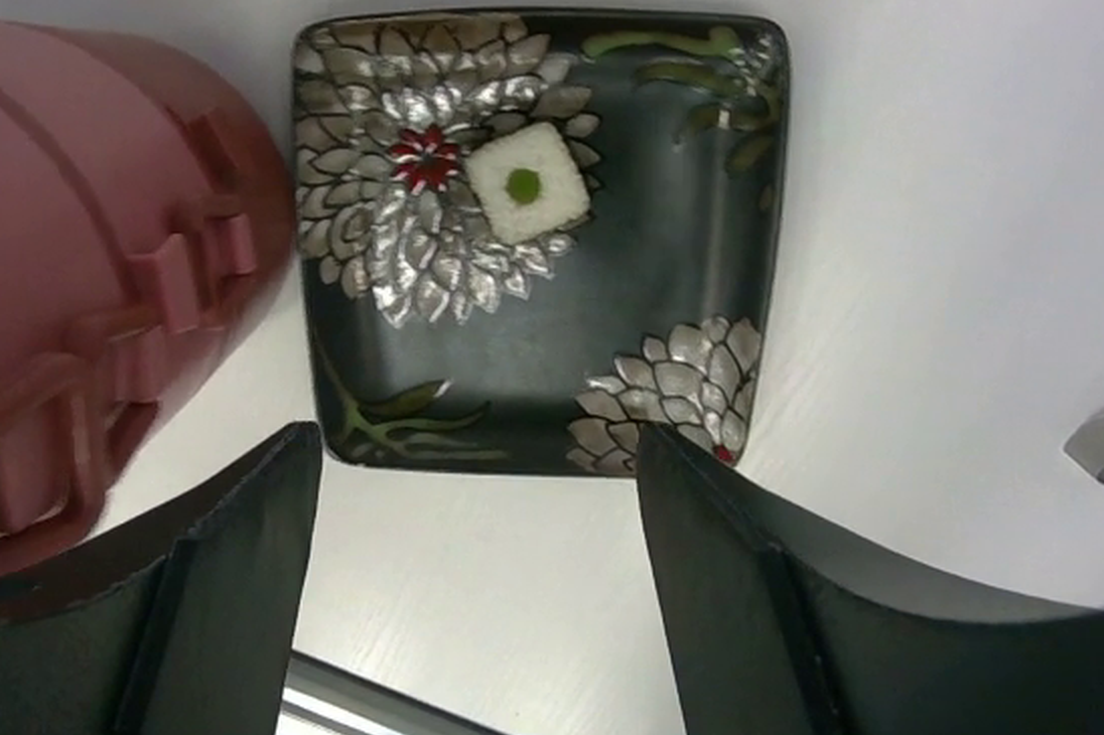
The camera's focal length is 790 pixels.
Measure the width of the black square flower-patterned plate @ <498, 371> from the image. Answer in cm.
19.5 cm.
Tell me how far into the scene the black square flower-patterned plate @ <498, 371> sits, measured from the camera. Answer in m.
0.357 m.
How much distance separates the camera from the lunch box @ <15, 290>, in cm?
15.4 cm.
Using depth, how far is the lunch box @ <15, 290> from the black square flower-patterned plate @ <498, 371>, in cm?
22.6 cm.
